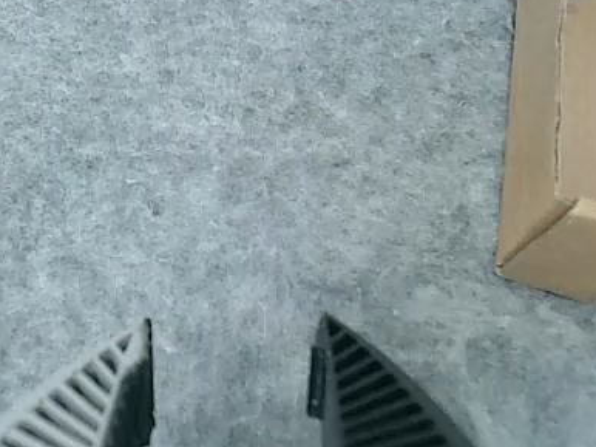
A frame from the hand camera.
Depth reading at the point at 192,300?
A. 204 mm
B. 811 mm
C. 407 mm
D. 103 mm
A. 204 mm
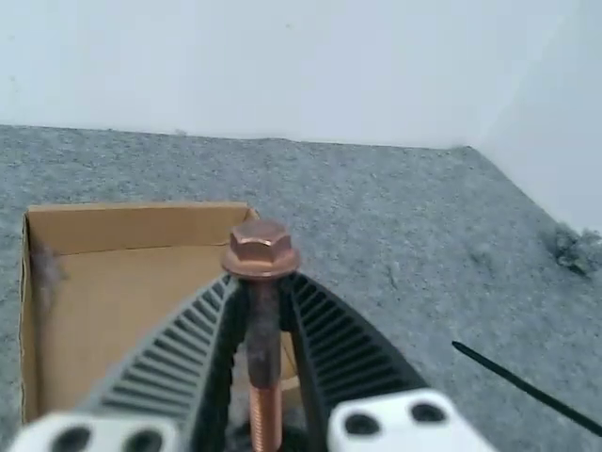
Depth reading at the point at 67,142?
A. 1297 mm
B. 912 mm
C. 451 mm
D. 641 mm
C. 451 mm
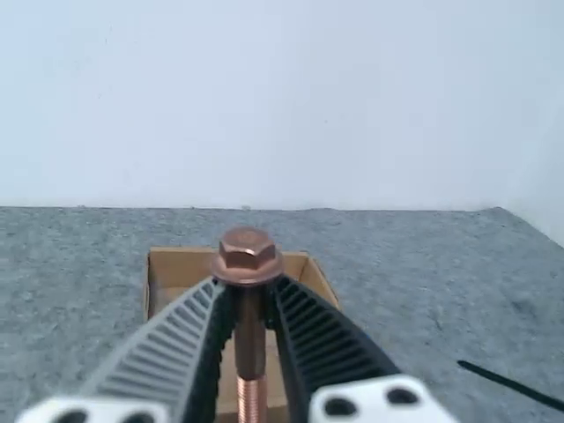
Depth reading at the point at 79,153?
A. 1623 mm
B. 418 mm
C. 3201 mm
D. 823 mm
B. 418 mm
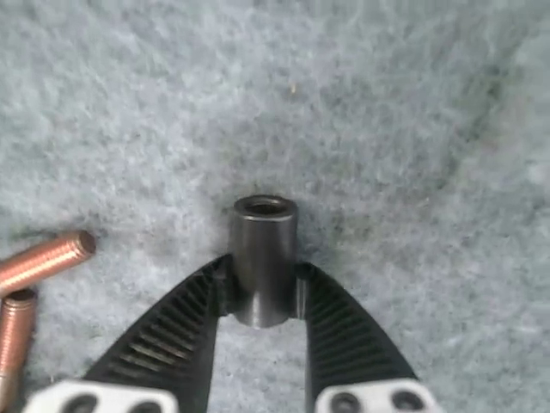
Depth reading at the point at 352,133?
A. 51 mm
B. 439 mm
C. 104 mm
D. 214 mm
C. 104 mm
